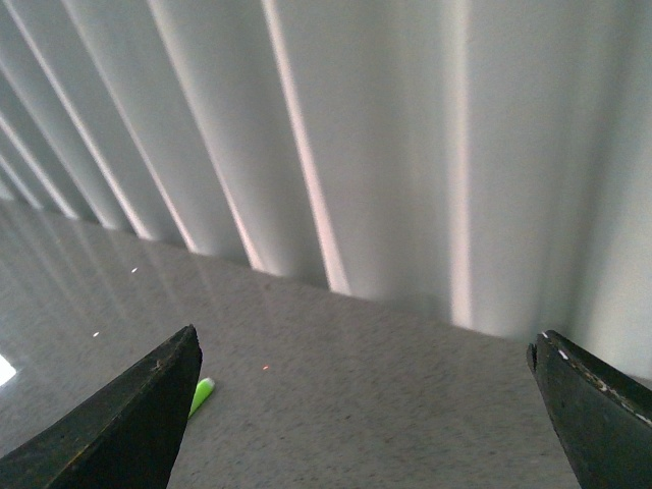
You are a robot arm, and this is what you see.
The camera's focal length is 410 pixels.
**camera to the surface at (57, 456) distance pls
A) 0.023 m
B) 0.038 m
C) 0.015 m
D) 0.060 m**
D

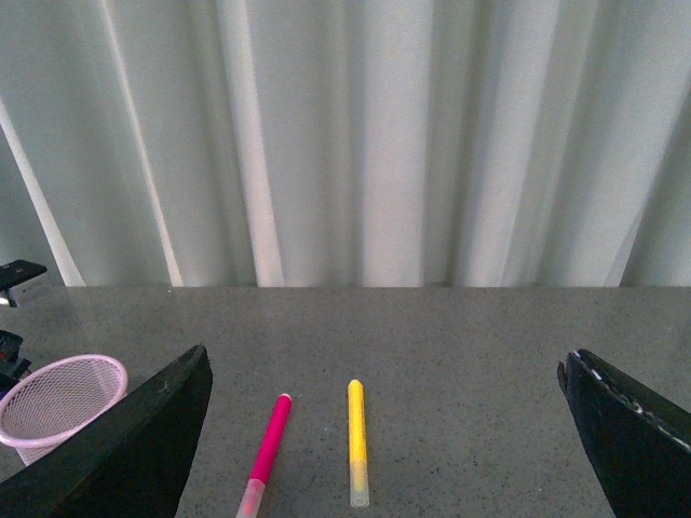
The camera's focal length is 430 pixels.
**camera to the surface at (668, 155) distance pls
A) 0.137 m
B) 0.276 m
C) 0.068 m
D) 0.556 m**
D

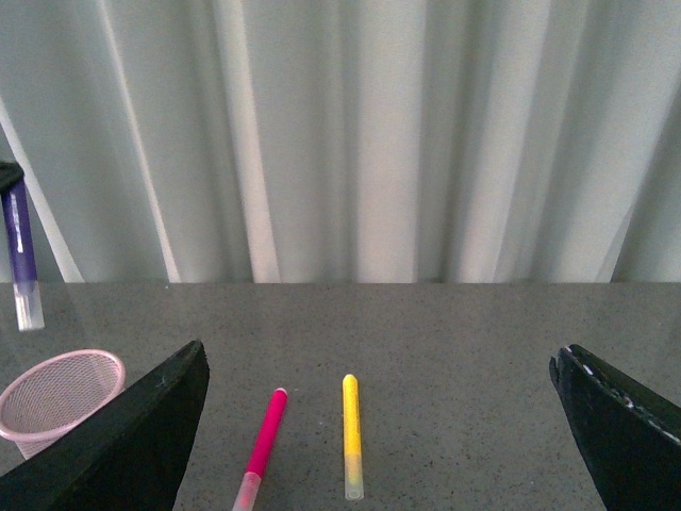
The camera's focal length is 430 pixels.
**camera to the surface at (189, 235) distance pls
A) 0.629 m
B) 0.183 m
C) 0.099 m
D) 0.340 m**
A

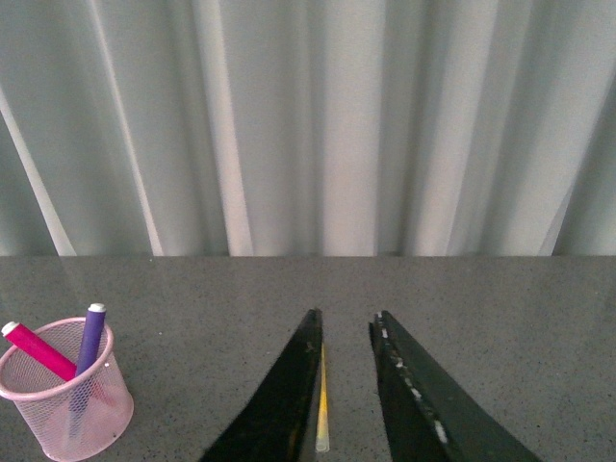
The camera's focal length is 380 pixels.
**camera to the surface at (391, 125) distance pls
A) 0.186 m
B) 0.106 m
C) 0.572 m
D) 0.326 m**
C

